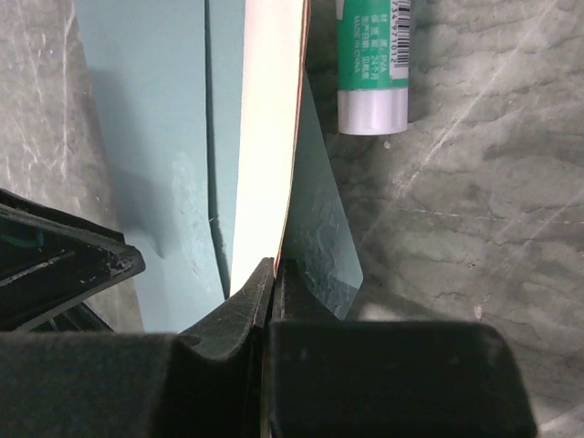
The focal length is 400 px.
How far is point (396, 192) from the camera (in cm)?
12.7
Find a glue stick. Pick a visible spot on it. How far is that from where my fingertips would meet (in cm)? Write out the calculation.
Where the fingertips would meet: pixel (280, 267), depth ~ 14.9 cm
Glue stick: pixel (372, 20), depth ~ 9.8 cm
Forward = object depth - fingertip depth = 9.8 - 14.9 = -5.1 cm
Right of the fingertips ~ 2.5 cm
Down from the fingertips ~ -6.8 cm
Distance = sqrt(forward**2 + right**2 + down**2) = sqrt((-5.1)**2 + 2.5**2 + (-6.8)**2) = 8.9 cm
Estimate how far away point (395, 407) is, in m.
0.03
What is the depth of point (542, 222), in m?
0.10
